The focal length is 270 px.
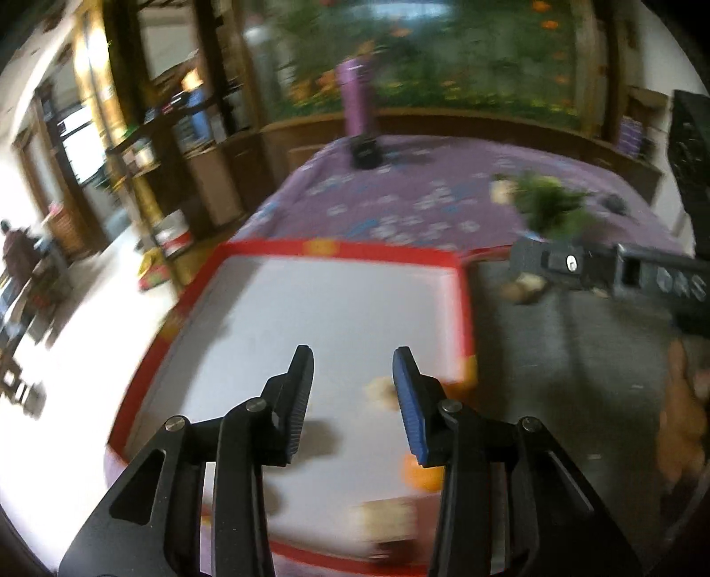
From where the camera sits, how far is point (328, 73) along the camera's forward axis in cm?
102.1

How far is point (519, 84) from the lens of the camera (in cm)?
88.1

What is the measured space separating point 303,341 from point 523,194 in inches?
12.80

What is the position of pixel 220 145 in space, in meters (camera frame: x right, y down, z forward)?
(-0.682, -0.749, 1.160)

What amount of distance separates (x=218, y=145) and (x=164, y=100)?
0.880 m

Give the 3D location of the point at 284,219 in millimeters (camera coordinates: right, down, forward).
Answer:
(-101, -105, 392)

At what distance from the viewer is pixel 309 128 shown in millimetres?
1205

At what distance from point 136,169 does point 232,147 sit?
88.4cm

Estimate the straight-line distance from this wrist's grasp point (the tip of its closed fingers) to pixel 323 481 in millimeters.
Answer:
95

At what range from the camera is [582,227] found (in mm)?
249

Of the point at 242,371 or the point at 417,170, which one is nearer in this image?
the point at 242,371

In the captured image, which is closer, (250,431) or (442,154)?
(250,431)

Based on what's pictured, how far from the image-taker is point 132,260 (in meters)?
2.011

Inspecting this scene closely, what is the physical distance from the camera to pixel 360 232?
0.348 m

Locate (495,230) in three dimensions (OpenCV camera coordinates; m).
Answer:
(0.189, -0.078, 0.319)

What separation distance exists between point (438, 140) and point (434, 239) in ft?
1.464

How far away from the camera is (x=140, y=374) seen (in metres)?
0.187

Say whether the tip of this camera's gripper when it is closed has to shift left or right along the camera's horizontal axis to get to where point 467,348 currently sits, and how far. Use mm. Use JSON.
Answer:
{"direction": "right", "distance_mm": 83}

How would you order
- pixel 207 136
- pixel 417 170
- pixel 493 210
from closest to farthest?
pixel 493 210 → pixel 417 170 → pixel 207 136

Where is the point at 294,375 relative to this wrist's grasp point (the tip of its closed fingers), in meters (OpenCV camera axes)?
(-0.021, -0.003, -0.033)

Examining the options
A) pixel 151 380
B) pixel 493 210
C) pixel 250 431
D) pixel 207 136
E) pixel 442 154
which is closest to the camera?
pixel 250 431

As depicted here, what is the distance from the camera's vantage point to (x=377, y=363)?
20.7cm

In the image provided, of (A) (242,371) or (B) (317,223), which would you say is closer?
(A) (242,371)

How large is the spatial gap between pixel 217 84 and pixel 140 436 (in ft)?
5.421

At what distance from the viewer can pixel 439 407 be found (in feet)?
0.254

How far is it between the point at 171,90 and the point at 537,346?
2254 millimetres

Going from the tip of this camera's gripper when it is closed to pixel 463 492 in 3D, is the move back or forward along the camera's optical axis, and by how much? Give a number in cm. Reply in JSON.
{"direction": "back", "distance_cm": 8.5}
